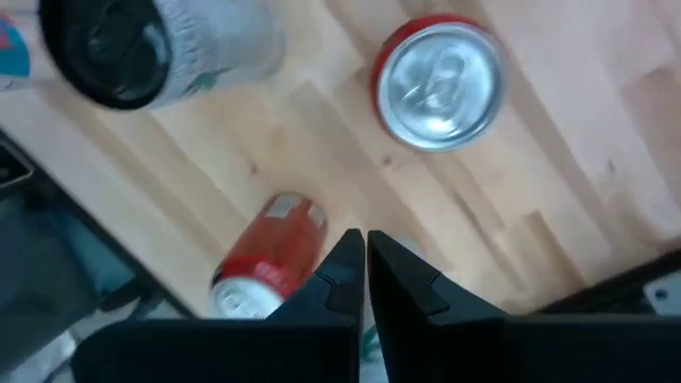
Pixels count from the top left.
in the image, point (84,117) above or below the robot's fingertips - above
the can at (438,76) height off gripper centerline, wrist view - up: 1.9 inches
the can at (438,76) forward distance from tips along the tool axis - 2.5 inches
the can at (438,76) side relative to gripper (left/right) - right
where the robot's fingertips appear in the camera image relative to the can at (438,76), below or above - below
